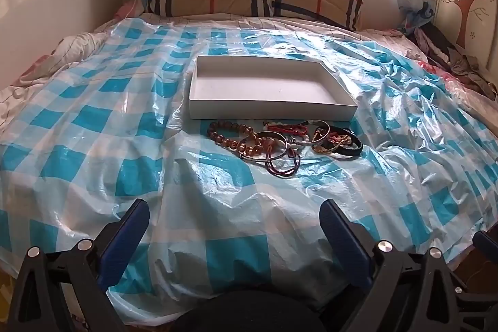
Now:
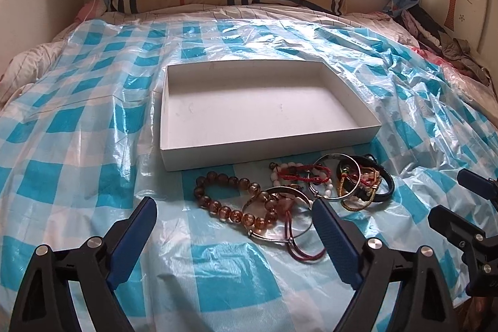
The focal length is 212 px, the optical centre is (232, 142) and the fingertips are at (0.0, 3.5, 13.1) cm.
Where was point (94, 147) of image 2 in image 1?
[138, 102]
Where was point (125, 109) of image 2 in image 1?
[163, 83]
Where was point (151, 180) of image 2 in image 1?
[179, 122]
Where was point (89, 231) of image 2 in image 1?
[128, 147]
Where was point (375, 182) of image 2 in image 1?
[345, 141]
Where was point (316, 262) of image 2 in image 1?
[285, 177]
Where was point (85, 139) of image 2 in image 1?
[131, 97]
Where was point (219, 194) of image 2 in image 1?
[224, 134]
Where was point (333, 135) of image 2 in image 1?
[314, 106]
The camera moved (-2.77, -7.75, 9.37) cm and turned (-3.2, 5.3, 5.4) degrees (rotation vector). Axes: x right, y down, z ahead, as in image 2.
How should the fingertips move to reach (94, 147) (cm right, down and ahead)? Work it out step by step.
Same point in image 1: (138, 102)
Lens distortion: too large to triangulate
Estimated depth: about 22.5 cm
Right of the camera: about -17.5 cm
Down from the camera: about 0.7 cm
Offset = (right, down, depth) - fingertips = (-17.5, 0.7, 22.5) - (0.0, 3.5, 13.1) = (-17.5, -2.8, 9.4) cm
If I closed now, would that point be between the fingertips? no
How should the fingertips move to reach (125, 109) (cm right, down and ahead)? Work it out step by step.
Same point in image 1: (163, 83)
Lens distortion: too large to triangulate
Estimated depth: about 28.4 cm
Right of the camera: about -16.1 cm
Down from the camera: about -4.8 cm
Offset = (right, down, depth) - fingertips = (-16.1, -4.8, 28.4) - (0.0, 3.5, 13.1) = (-16.1, -8.3, 15.3) cm
If I closed now, would that point be between the fingertips? no
